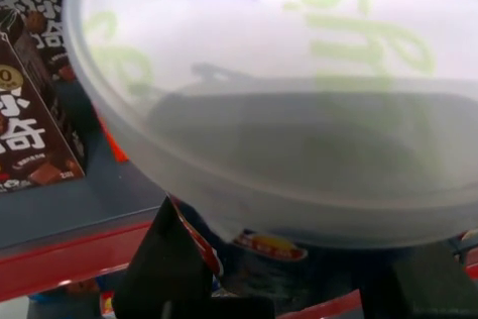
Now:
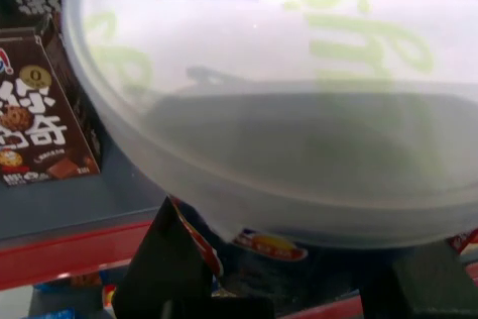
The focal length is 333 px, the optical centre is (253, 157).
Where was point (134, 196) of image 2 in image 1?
[122, 199]
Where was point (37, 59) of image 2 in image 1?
[5, 57]
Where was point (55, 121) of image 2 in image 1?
[32, 124]
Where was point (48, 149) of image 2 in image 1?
[28, 155]
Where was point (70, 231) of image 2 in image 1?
[55, 239]
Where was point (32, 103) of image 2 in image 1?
[5, 106]
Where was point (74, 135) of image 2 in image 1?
[53, 138]
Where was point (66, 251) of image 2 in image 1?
[52, 261]
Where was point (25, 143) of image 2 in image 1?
[2, 149]
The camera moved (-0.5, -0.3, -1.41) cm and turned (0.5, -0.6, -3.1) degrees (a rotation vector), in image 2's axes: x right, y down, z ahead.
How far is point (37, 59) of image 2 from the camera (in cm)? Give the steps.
Same point in image 1: (5, 57)
Lens distortion: small
Without the rotation = (5, 57) rotated by (-0.5, 0.6, 3.1) degrees = (17, 48)
Shift in x = 17 - 37 = -20 px
Pixels from centre = 17 - 253 = -236 px
Depth = (focal length · move right - pixels from centre · move ahead) / shift = (333 · (-0.5) - (-236) · (-1.41)) / (-20) = (-166.5 - 332.76) / (-20) = -499.26 / (-20) = 25.0 cm
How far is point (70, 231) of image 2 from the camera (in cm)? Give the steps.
Same point in image 1: (55, 239)
Lens distortion: small
Without the rotation = (55, 239) rotated by (-0.5, 0.6, 3.1) degrees = (55, 231)
Shift in x = 55 - 70 = -15 px
Pixels from centre = 55 - 253 = -198 px
Depth = (focal length · move right - pixels from centre · move ahead) / shift = (333 · (-0.5) - (-198) · (-1.41)) / (-15) = (-166.5 - 279.18) / (-15) = -445.68 / (-15) = 29.7 cm
